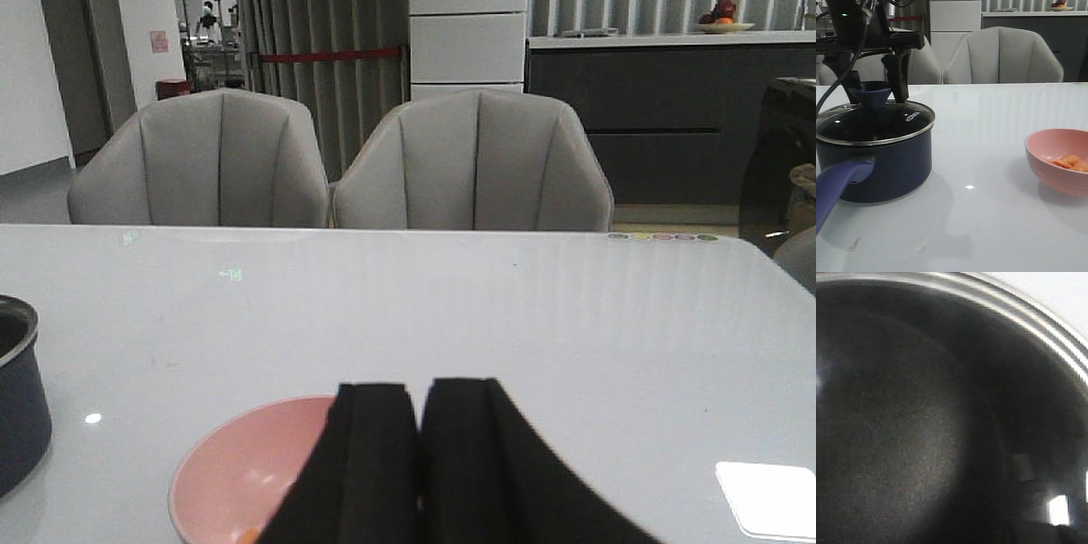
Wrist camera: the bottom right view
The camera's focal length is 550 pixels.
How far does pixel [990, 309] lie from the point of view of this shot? 7.5 in
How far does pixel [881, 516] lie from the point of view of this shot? 8.7 in
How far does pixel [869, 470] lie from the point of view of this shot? 8.6 in
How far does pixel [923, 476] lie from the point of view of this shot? 8.8 in
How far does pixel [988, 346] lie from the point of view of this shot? 8.0 in
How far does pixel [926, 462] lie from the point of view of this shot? 8.8 in
